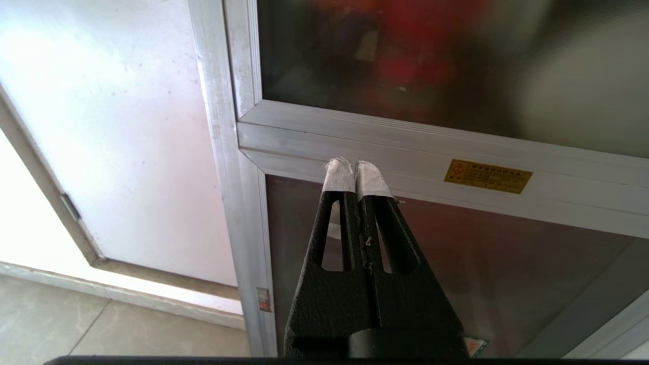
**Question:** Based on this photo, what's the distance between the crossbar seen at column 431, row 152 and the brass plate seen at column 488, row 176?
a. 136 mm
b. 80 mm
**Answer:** b

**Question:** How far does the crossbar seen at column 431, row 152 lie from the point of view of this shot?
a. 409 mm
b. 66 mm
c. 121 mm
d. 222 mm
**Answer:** a

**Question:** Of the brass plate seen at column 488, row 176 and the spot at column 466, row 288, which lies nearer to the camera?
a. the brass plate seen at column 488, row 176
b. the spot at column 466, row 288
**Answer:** a

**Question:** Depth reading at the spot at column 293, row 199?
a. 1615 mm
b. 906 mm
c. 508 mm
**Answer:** c

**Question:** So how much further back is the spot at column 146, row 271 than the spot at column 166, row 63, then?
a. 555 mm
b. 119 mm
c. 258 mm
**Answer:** a

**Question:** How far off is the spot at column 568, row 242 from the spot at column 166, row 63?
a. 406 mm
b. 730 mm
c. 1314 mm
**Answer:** b

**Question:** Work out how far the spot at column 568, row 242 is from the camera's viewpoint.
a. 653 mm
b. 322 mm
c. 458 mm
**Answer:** c

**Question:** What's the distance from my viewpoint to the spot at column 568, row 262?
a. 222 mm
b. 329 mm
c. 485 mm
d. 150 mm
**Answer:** c

